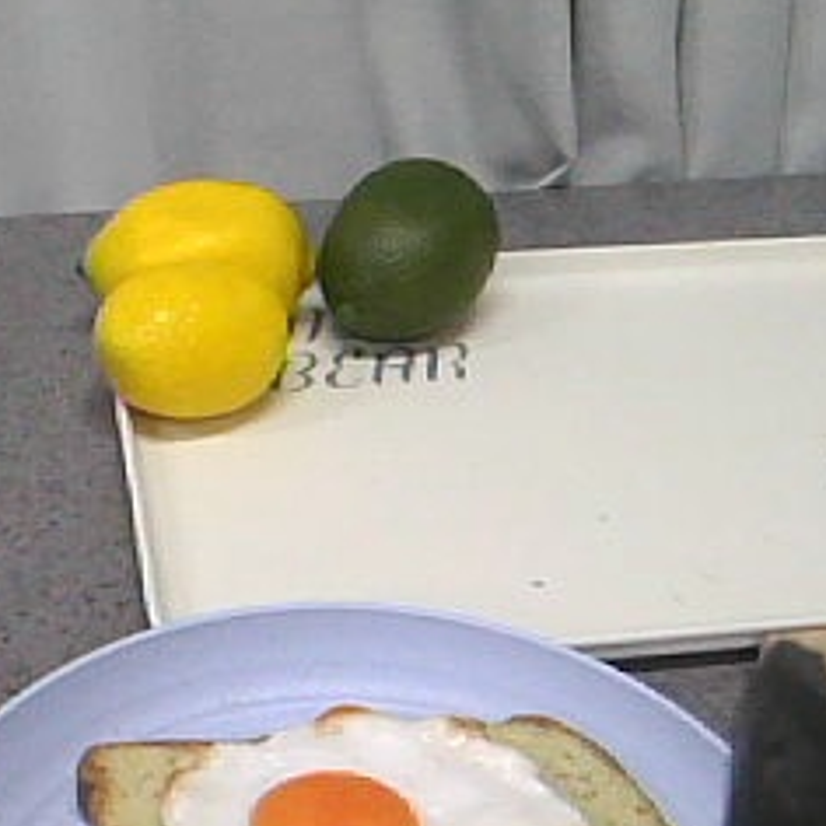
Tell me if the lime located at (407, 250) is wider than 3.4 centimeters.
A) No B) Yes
B)
